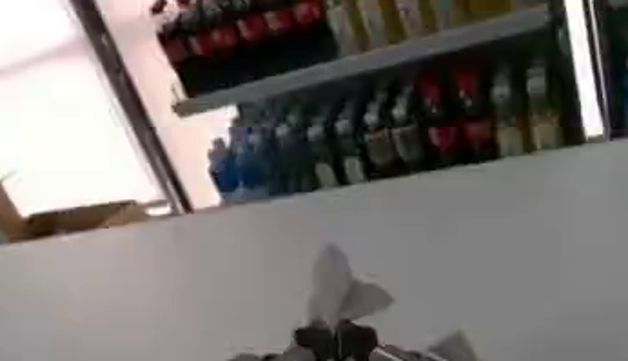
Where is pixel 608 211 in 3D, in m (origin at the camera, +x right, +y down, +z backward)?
(0.199, 0.021, -0.401)

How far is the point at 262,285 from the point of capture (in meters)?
0.472

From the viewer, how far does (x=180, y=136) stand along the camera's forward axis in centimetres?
234.1

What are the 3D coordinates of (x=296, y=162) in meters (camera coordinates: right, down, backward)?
(-0.042, -0.043, -1.484)

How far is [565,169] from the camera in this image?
1.529 feet

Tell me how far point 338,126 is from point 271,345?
3.416 ft

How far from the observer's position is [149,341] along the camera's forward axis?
0.458 metres

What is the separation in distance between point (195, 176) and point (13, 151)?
37.66 inches

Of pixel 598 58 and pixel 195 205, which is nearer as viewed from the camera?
pixel 598 58

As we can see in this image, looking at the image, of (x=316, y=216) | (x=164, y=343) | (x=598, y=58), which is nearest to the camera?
(x=164, y=343)

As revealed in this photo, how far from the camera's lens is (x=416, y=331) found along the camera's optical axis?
0.363 metres

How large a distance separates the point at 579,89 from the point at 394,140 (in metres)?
0.401

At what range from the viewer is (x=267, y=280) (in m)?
0.478

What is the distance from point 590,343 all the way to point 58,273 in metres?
0.537

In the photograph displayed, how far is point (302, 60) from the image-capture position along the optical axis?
1358mm

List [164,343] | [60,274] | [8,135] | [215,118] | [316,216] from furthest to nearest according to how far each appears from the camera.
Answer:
[8,135], [215,118], [60,274], [316,216], [164,343]

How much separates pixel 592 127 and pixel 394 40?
428mm

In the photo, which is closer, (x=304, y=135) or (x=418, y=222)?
(x=418, y=222)

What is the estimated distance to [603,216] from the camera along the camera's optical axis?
0.399 meters

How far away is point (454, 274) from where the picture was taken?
40.0cm

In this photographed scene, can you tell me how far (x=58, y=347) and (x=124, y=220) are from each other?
1.903m

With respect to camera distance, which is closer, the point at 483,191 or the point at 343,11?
the point at 483,191

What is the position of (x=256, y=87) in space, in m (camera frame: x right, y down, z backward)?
(-0.130, -0.210, -1.392)
